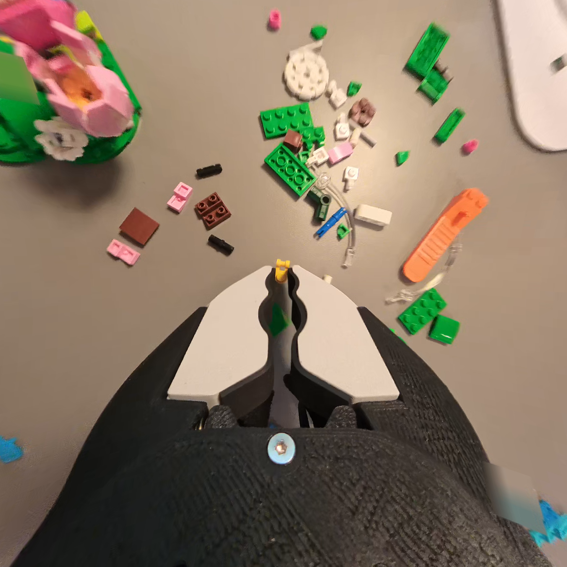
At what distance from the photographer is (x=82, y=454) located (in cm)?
5.2

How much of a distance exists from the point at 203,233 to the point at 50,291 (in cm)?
9.6

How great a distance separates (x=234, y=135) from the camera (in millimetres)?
153

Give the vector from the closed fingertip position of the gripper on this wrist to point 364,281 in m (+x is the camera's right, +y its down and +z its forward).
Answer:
(0.055, 0.008, 0.019)

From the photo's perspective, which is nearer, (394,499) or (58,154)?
(394,499)

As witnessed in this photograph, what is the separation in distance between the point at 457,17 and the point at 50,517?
30.9cm

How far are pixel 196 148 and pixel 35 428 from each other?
0.194 m

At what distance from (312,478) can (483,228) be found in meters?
0.202

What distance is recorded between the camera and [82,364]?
144 millimetres

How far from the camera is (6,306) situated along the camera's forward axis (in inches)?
5.51

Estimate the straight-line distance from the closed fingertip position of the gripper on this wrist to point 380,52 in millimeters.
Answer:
163

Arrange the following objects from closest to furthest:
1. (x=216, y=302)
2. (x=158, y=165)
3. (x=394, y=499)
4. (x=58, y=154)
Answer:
1. (x=394, y=499)
2. (x=216, y=302)
3. (x=58, y=154)
4. (x=158, y=165)

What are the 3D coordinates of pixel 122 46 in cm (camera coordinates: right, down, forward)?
(-9.9, -14.6, 14.6)

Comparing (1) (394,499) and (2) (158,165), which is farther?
(2) (158,165)

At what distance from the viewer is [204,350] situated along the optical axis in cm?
7.5

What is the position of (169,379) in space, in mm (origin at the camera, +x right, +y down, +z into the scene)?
(-32, 27, 67)

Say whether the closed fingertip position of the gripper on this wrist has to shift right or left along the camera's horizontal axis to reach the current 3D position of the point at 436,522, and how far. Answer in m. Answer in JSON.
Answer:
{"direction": "right", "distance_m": 0.026}

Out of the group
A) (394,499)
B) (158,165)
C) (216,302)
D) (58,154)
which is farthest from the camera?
(158,165)

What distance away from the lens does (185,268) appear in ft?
0.494

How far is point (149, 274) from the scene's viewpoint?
0.148 meters

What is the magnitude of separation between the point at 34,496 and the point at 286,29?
0.327 m

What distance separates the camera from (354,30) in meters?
0.160

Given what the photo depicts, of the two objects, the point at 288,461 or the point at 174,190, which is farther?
the point at 174,190

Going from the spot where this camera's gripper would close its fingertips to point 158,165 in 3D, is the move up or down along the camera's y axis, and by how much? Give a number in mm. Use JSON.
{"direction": "up", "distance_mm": 64}

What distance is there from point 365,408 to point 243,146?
159mm

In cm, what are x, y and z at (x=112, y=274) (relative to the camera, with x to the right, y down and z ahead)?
(-10.5, -0.5, 14.6)

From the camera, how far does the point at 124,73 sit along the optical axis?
14.7cm
